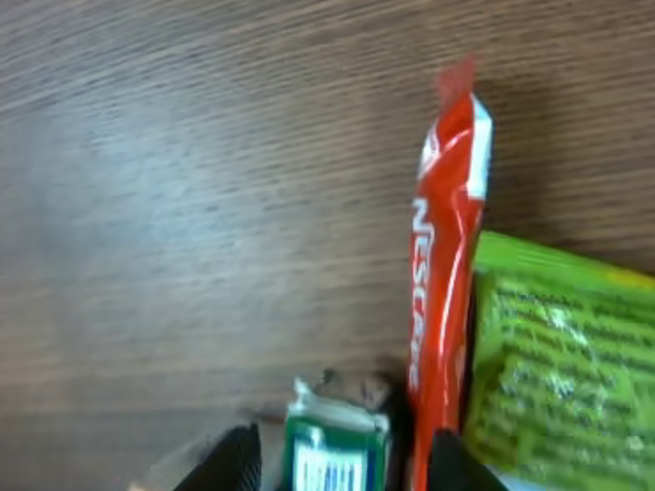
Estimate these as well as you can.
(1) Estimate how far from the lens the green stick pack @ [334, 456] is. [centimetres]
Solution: 12.7 cm.
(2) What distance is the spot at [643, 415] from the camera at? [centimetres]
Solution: 11.5 cm.
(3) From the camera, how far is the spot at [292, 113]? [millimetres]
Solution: 164 mm.
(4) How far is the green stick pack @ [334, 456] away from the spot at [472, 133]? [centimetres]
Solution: 7.7 cm.
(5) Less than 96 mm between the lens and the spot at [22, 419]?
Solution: No.
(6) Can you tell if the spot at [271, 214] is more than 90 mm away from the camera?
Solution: Yes.
